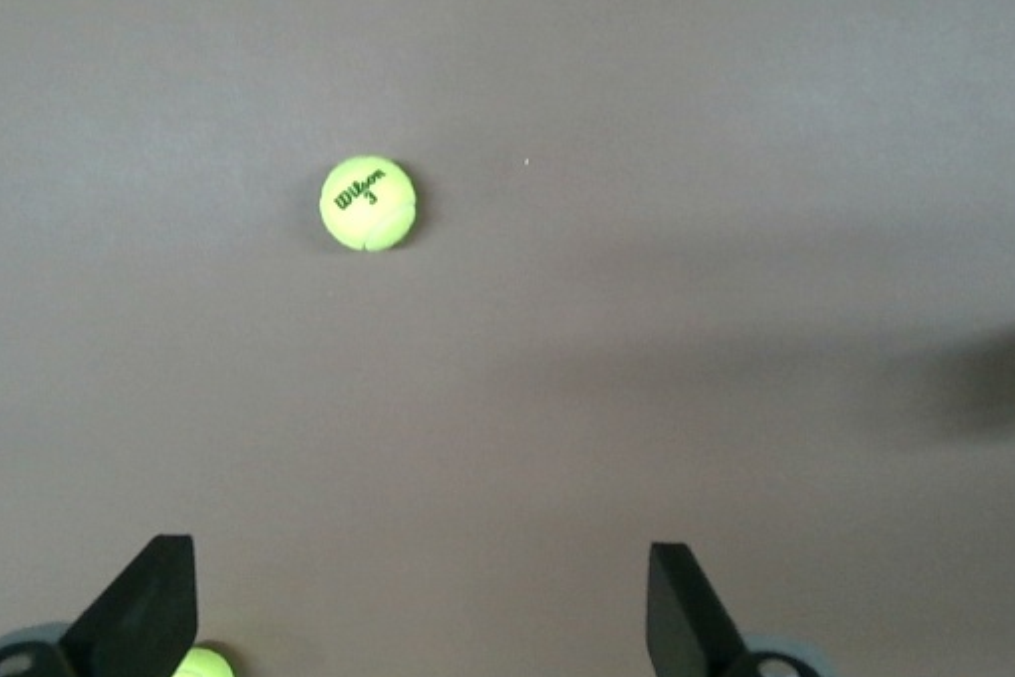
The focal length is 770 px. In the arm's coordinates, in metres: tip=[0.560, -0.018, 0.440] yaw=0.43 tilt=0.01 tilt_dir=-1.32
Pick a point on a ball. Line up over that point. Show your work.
Ball: pixel (370, 195)
Spot straight below the gripper: (459, 319)
Gap right in the picture ≈ -0.058 m
Gap up in the picture ≈ 0.096 m
Picture right, in the arm's axes = (cos(yaw), sin(yaw)) = (cos(0.43), sin(0.43)) = (0.909, 0.417)
Picture up, in the arm's axes = (-sin(yaw), cos(yaw)) = (-0.417, 0.909)
Move = gap right · picture right + gap up · picture up = -0.058 · (0.909, 0.417) + 0.096 · (-0.417, 0.909) = (-0.093, 0.063) m
New position = tip + move = (0.560, -0.018) + (-0.093, 0.063) = (0.467, 0.045) m
Length of the move = √((-0.093)² + 0.063²) = 0.112 m
Lined up to begin with (within 0.02 m)? 0.112 ≥ 0.02, so no
